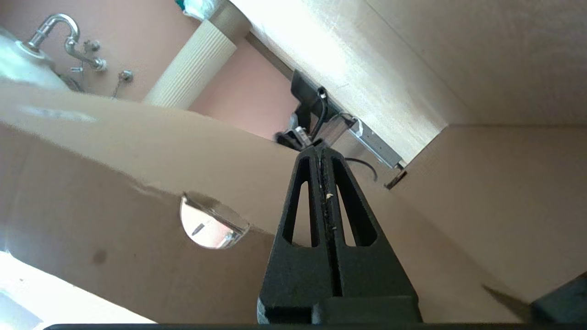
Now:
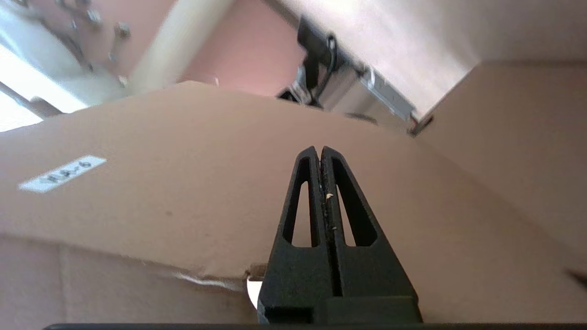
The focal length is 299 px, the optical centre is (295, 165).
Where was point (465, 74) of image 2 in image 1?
[437, 133]
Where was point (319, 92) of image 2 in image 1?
[311, 139]
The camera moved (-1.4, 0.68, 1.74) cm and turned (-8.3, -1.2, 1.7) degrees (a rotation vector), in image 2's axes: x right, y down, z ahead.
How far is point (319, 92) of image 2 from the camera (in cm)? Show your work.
In image 1: (311, 139)
Lens distortion: small
With the camera's turn undone = (311, 139) rotated by (8.3, 1.2, -1.7) degrees = (316, 94)
Disparity in x = 316 - 319 = -3 px, too small to triangulate
Estimated depth ~ 138.9 cm
